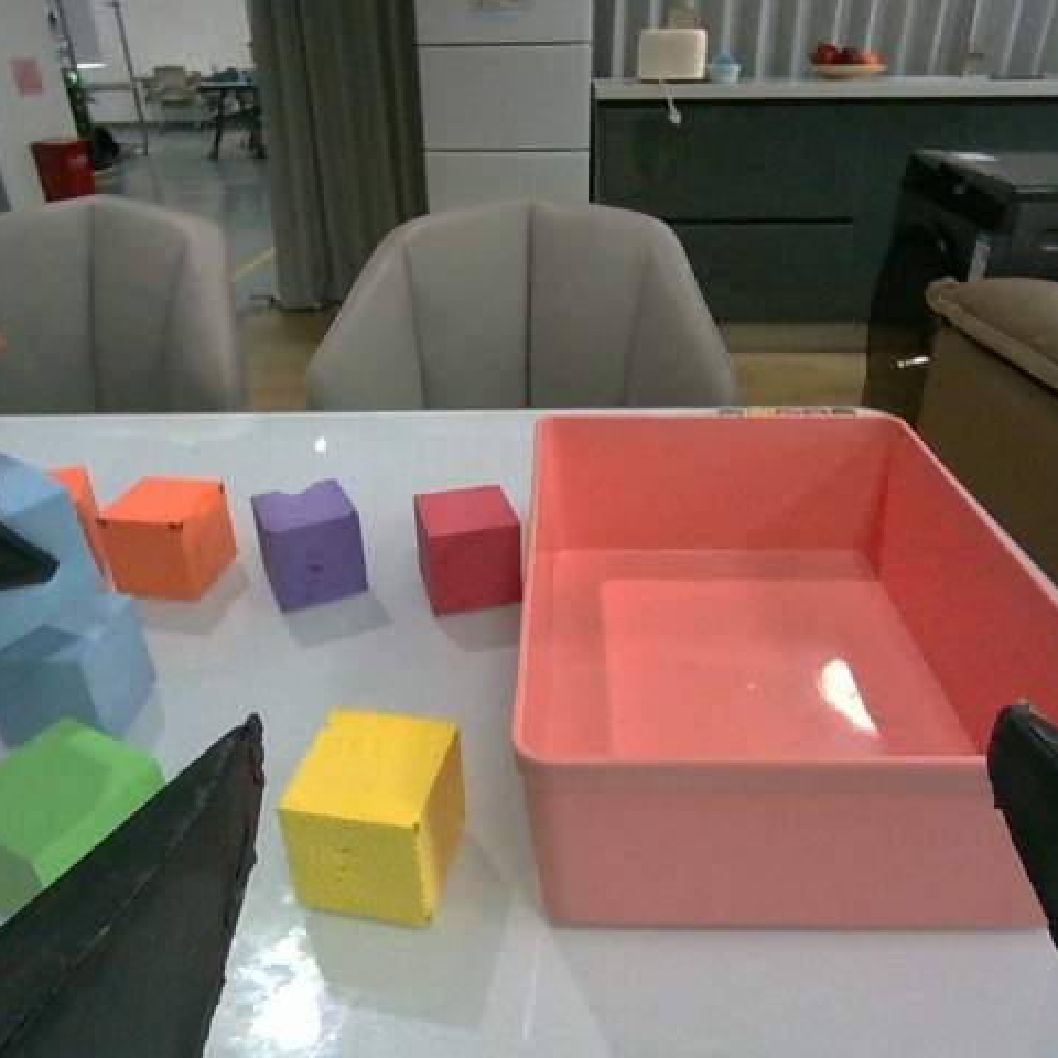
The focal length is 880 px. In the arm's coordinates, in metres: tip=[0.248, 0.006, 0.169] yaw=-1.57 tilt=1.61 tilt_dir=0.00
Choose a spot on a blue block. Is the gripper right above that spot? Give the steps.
Blue block: pixel (84, 666)
Going straight down, the gripper lands: below the picture
Error right in the picture: about -0.233 m
Error up in the picture: about 0.283 m
Picture right, in the arm's axes = (cos(yaw), sin(yaw)) = (cos(-1.57), sin(-1.57)) = (0.001, -1.000)
Picture up, in the arm's axes = (-sin(yaw), cos(yaw)) = (1.000, 0.001)
Move = error right * picture right + error up * picture up = -0.233 * (0.001, -1.000) + 0.283 * (1.000, 0.001) = (0.283, 0.233) m
Goal = tip + move = (0.248, 0.006) + (0.283, 0.233) = (0.531, 0.239) m
Length of the move = sqrt(0.283^2 + 0.233^2) = 0.367 m
Lined up (within 0.02 m)? 0.367 >= 0.02, so no
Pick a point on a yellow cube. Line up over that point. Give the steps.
Yellow cube: pixel (373, 803)
Going straight down, the gripper lands: below the picture
Error right in the picture: about -0.072 m
Error up in the picture: about 0.184 m
Picture right, in the arm's axes = (cos(yaw), sin(yaw)) = (cos(-1.57), sin(-1.57)) = (0.001, -1.000)
Picture up, in the arm's axes = (-sin(yaw), cos(yaw)) = (1.000, 0.001)
Move = error right * picture right + error up * picture up = -0.072 * (0.001, -1.000) + 0.184 * (1.000, 0.001) = (0.184, 0.072) m
Goal = tip + move = (0.248, 0.006) + (0.184, 0.072) = (0.432, 0.078) m
Length of the move = sqrt(0.184^2 + 0.072^2) = 0.198 m
Lined up before the move (within 0.02 m)? 0.198 >= 0.02, so no
